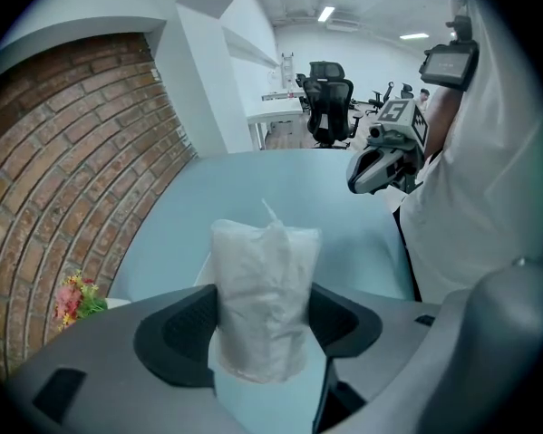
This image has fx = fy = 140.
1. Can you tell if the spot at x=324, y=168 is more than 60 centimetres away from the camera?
no
